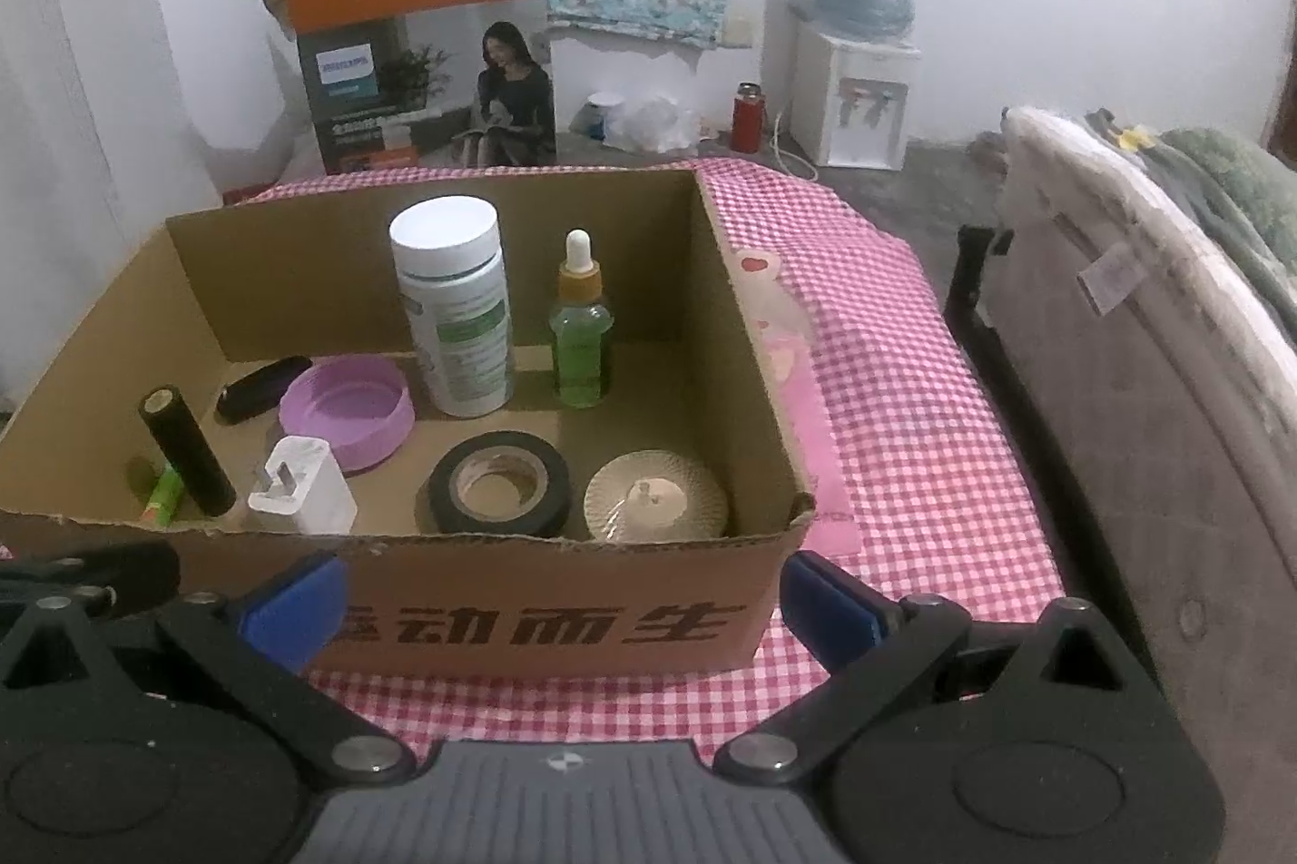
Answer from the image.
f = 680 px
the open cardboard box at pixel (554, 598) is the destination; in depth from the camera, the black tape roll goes closer
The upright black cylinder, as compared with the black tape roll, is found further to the left in the image.
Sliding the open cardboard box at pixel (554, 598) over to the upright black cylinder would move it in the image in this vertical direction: up.
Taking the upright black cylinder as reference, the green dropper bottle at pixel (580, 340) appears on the right side in the photo.
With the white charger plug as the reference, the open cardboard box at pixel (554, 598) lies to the right in the picture.
